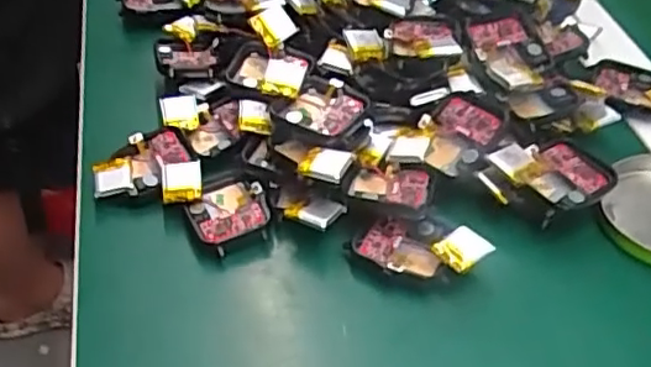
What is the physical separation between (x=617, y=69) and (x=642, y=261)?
5.25 inches

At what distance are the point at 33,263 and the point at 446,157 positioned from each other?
828 mm

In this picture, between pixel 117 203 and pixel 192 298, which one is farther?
pixel 117 203

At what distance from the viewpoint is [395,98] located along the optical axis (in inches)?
14.14

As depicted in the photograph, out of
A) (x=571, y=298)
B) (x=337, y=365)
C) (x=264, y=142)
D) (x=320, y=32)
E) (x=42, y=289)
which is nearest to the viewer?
(x=337, y=365)

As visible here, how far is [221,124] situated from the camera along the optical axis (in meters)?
0.375

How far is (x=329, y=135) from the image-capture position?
334 mm

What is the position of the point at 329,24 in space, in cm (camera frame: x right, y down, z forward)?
(0.1, -8.5, 38.8)

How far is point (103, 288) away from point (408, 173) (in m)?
0.150

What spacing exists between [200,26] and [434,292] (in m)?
0.205

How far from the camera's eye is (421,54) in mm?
355

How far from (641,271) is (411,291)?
0.104m

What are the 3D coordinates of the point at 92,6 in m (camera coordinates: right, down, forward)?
(-0.155, -0.117, 0.465)

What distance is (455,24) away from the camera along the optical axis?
14.47 inches

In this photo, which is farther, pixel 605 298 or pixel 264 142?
pixel 264 142

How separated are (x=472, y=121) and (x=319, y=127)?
0.074 metres

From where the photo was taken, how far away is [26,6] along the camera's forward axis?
0.602m

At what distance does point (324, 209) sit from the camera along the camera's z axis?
0.323 meters

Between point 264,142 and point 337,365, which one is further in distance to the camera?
point 264,142

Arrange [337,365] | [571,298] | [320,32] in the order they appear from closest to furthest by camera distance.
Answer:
[337,365] → [571,298] → [320,32]

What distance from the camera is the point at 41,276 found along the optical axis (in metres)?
1.019

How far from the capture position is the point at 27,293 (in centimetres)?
103.0

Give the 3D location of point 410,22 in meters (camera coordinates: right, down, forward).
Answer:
(0.043, -0.083, 0.379)
